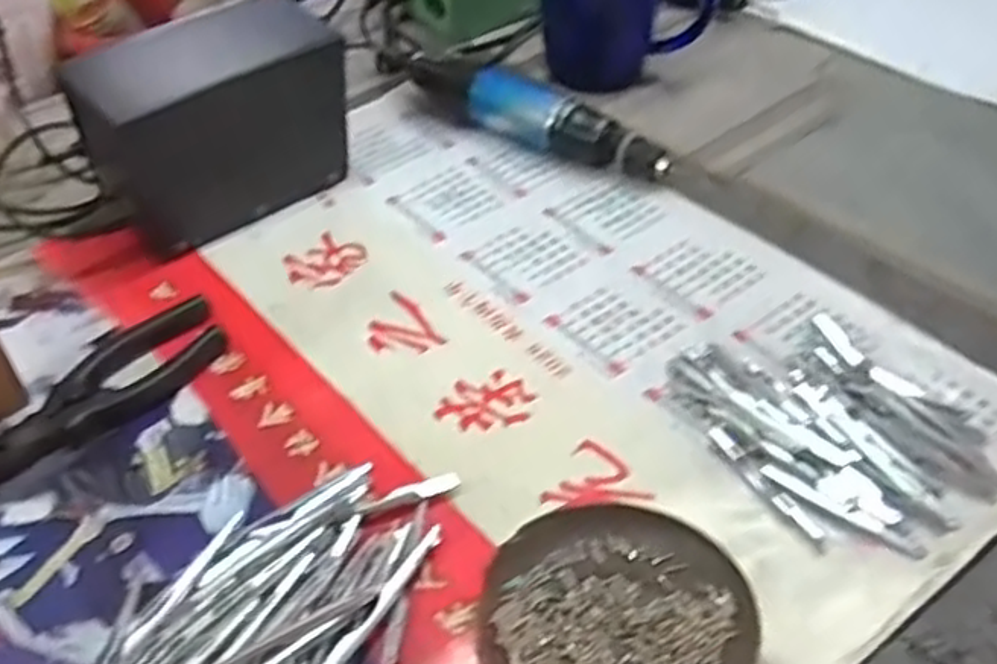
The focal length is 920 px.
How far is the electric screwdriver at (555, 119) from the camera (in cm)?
64.7
